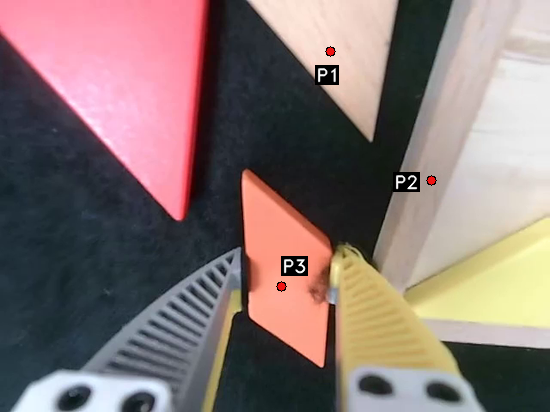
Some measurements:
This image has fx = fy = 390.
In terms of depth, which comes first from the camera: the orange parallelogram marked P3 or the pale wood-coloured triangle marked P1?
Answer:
pale wood-coloured triangle
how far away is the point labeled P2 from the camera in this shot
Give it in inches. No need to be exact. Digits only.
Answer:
4
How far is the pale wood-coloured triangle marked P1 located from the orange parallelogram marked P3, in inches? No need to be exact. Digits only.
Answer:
3
